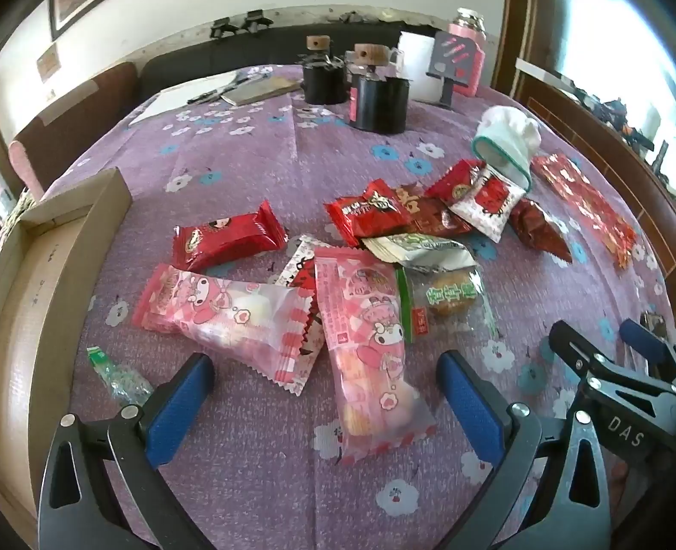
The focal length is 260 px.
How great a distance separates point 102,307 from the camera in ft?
0.390

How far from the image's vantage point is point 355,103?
21.6 cm

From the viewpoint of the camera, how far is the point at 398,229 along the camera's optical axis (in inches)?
5.43

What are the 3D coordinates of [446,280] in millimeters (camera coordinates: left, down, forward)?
(-54, 3, 123)

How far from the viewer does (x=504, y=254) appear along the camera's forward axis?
0.500 feet

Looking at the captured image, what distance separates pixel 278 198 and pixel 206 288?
0.088 m

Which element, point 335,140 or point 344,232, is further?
point 335,140

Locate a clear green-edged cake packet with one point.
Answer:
(448, 296)

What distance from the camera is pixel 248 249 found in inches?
5.52

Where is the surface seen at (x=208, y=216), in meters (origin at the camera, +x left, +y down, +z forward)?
(0.088, -0.040, 0.163)

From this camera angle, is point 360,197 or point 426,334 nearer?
point 426,334

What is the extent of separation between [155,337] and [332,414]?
98 millimetres

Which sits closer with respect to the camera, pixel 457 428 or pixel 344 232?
pixel 457 428

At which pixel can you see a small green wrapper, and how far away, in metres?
(119,374), 0.092 metres

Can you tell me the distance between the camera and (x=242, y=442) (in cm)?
8.9

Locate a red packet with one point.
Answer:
[228, 240]

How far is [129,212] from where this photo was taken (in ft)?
0.553

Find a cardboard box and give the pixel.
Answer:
[41,270]

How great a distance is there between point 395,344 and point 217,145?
0.242m

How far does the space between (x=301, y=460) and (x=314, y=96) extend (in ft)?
1.172

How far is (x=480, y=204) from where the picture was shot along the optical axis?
6.05 inches
